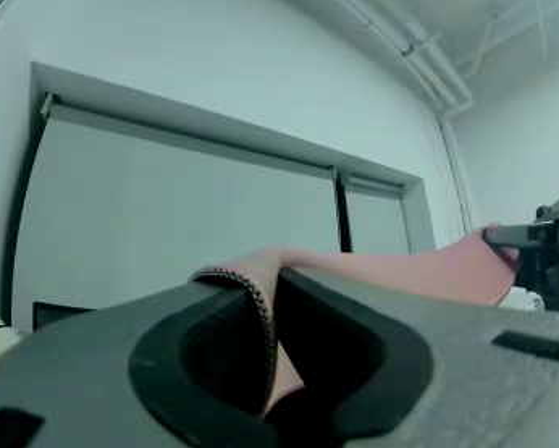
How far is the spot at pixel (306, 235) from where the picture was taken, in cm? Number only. 113.1
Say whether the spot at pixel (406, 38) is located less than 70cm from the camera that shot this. No.
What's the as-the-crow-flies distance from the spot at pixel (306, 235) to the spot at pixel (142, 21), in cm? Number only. 110.1
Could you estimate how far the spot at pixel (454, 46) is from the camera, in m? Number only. 2.155
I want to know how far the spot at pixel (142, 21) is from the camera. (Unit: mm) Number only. 592
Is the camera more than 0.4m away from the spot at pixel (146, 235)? Yes.
